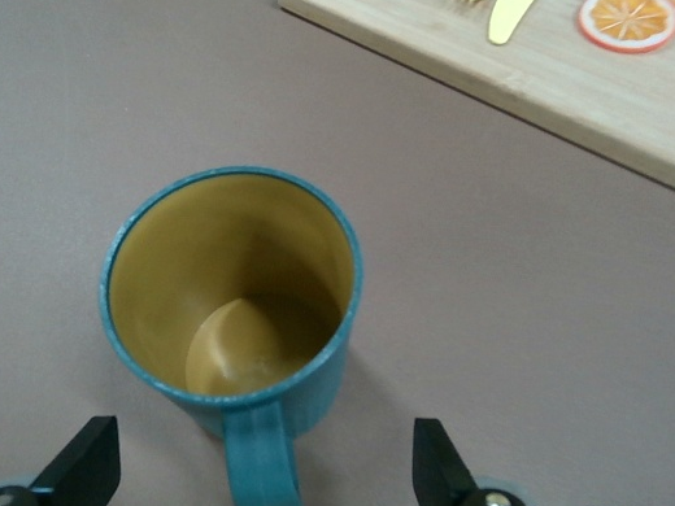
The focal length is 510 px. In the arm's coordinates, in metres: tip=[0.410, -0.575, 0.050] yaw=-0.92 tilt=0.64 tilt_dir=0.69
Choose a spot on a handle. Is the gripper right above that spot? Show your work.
Handle: pixel (257, 440)
Spot straight below the gripper: (265, 447)
Offset right in the picture: about 0.000 m
Offset up in the picture: about -0.003 m
Picture right, in the arm's axes = (cos(yaw), sin(yaw)) = (cos(-0.92), sin(-0.92)) = (0.606, -0.796)
Picture up, in the arm's axes = (-sin(yaw), cos(yaw)) = (0.796, 0.606)
Move = offset right * picture right + offset up * picture up = 0.000 * (0.606, -0.796) + (-0.003) * (0.796, 0.606) = (-0.002, -0.002) m
Goal = tip + move = (0.410, -0.575) + (-0.002, -0.002) = (0.408, -0.577) m
Length of the move = sqrt((-0.002)^2 + (-0.002)^2) = 0.003 m
Lined up (within 0.02 m)? 0.003 < 0.02, so yes
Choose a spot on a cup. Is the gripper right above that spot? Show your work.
Cup: pixel (231, 283)
Spot straight below the gripper: (265, 447)
Offset right in the picture: about -0.022 m
Offset up in the picture: about 0.082 m
Picture right, in the arm's axes = (cos(yaw), sin(yaw)) = (cos(-0.92), sin(-0.92)) = (0.606, -0.796)
Picture up, in the arm's axes = (-sin(yaw), cos(yaw)) = (0.796, 0.606)
Move = offset right * picture right + offset up * picture up = -0.022 * (0.606, -0.796) + 0.082 * (0.796, 0.606) = (0.052, 0.067) m
Goal = tip + move = (0.410, -0.575) + (0.052, 0.067) = (0.462, -0.508) m
Length of the move = sqrt(0.052^2 + 0.067^2) = 0.085 m
Lined up (within 0.02 m)? 0.085 >= 0.02, so no
